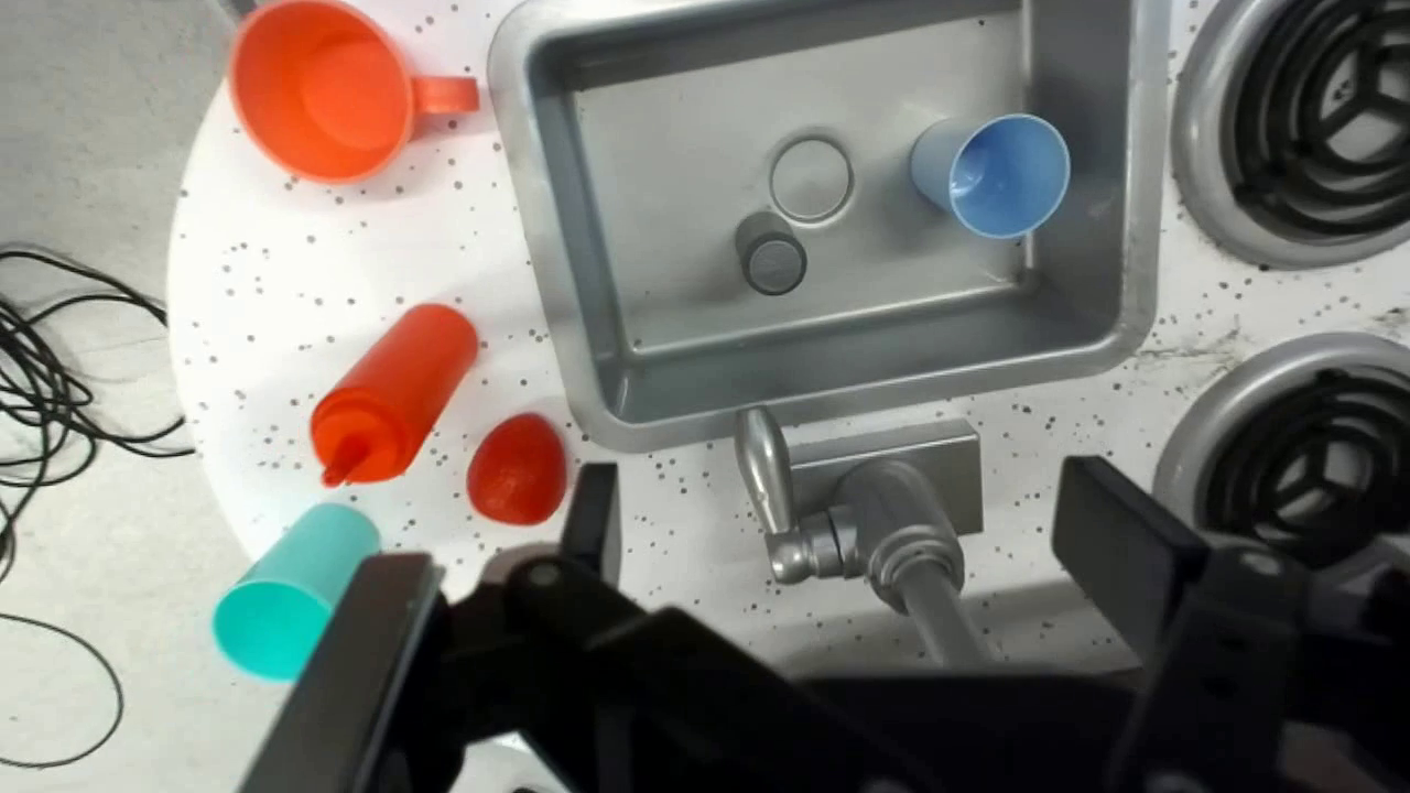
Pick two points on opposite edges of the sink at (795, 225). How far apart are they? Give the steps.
Physical span ≈ 24.9 cm
Opposite edges: (524, 225), (1158, 225)
Span in the image = 1158 - 524 = 634 px
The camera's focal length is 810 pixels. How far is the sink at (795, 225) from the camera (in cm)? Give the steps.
Depth = focal length × physical span / span in the image = 810 × 24.9 / 634 = 31.8 cm
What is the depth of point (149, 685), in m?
1.094
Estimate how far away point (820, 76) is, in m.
0.337
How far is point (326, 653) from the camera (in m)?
0.095
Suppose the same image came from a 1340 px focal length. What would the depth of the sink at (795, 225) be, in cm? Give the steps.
Depth = focal length × physical span / span in the image = 1340 × 24.9 / 634 = 52.6 cm
